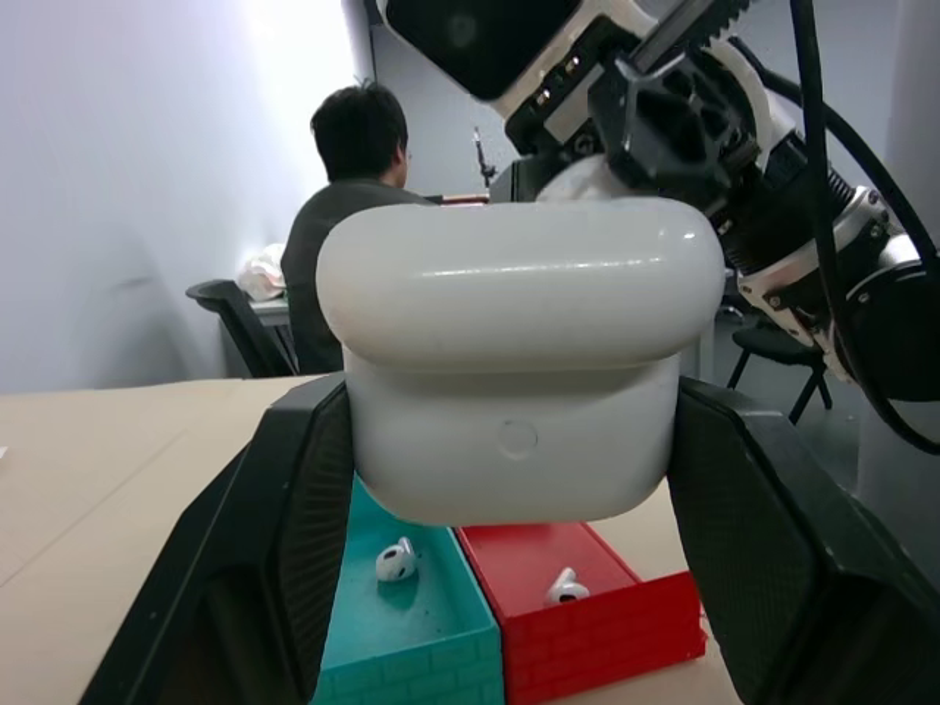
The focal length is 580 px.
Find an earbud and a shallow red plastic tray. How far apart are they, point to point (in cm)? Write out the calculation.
Earbud: at (397, 564), depth ≈ 29.9 cm
Shallow red plastic tray: at (635, 627), depth ≈ 23.1 cm
Gap across the image ≈ 10.3 cm
Depth gap = 29.9 - 23.1 = 6.8 cm
Straight-line distance = sqrt(gap across the image^2 + depth gap^2) = sqrt(10.3^2 + 6.8^2) = 12.3 cm
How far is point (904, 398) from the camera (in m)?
0.225
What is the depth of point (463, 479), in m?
0.088
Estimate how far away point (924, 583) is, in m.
0.059
